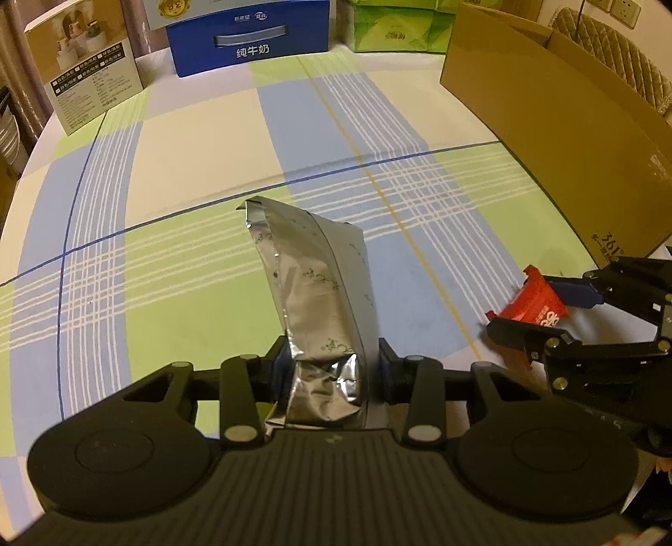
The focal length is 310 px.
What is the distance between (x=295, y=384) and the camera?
9.7 centimetres

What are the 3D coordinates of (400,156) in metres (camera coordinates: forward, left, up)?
(0.279, -0.063, 0.106)

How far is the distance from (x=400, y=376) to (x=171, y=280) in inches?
6.90

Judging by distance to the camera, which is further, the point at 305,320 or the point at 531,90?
the point at 531,90

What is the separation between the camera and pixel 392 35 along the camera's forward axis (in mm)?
381

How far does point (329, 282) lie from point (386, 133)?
0.233m

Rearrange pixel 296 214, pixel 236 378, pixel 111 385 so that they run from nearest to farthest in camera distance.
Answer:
pixel 236 378 < pixel 296 214 < pixel 111 385

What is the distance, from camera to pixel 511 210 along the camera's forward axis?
0.255 m

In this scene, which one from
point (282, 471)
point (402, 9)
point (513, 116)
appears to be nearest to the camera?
point (282, 471)

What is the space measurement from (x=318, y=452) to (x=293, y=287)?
0.215 feet

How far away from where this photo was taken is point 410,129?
30.1 centimetres

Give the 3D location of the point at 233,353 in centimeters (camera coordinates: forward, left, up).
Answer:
(18.2, 6.2, -5.3)

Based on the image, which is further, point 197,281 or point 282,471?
point 197,281

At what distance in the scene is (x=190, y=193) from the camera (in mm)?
245

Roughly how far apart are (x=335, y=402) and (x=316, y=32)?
0.471 metres

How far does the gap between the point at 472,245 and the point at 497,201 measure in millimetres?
67

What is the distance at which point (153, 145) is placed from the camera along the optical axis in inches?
10.85

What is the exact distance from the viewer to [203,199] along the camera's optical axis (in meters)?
0.242

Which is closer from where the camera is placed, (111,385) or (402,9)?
(111,385)

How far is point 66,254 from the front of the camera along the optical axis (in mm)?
207

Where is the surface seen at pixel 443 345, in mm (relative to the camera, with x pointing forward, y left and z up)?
(190, -71, -50)

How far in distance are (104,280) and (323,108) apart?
274mm

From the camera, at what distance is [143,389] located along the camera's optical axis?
0.245 ft
